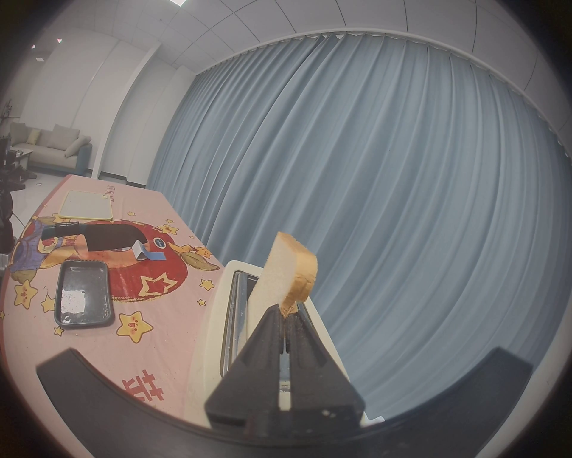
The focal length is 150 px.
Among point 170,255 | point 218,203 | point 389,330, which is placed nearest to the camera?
point 170,255

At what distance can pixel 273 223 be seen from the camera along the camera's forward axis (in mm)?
954

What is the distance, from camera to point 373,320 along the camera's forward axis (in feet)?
2.145

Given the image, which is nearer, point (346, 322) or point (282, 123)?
point (346, 322)

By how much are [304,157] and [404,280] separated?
2.803 feet

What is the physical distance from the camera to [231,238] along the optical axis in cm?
110.5

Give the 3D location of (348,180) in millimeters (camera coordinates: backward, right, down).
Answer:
(-762, 328, -252)

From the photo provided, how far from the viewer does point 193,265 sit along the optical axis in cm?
38.4

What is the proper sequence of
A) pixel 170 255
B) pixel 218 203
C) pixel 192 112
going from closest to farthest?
pixel 170 255
pixel 218 203
pixel 192 112

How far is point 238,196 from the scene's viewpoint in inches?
43.97

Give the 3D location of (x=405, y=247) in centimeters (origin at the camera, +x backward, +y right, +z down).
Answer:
(-61.9, 56.3, 8.6)

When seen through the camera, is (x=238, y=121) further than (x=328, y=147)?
Yes

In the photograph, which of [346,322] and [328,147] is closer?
[346,322]

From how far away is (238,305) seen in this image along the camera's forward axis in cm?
13.7

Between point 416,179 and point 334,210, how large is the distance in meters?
0.450

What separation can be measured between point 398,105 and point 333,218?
0.801 meters

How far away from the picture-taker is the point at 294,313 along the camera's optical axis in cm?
7.6

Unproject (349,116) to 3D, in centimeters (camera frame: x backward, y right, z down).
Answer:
(-74.4, 37.1, -65.7)

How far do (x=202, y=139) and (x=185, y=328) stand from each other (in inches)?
76.62

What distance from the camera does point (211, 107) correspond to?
1.528 metres

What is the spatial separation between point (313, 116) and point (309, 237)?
78.1 centimetres

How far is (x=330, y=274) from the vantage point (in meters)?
0.788

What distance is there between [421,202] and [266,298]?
836 millimetres
